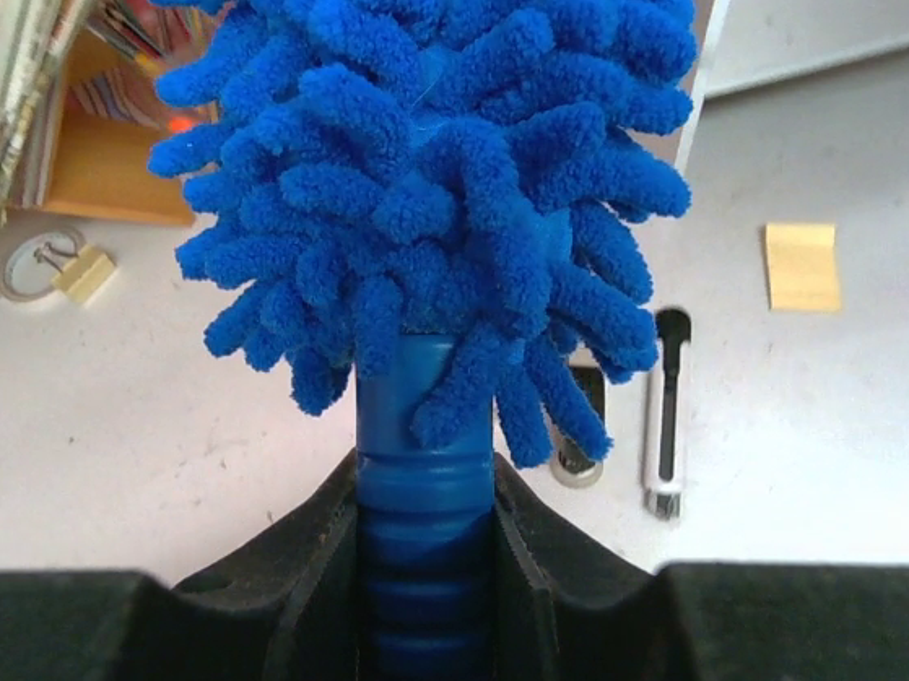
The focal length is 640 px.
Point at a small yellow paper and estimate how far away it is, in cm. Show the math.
Location: (799, 249)
Opposite edges: (768, 267), (836, 267)
Span in the image = 836 - 768 = 68 px
True span: about 5.2 cm
Depth = focal length * true span / span in the image = 640 * 5.2 / 68 = 48.9 cm
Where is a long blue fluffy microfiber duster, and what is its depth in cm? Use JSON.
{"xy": [420, 168], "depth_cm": 9.7}
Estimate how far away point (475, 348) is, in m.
0.102
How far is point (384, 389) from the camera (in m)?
0.107
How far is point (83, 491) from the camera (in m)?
0.518
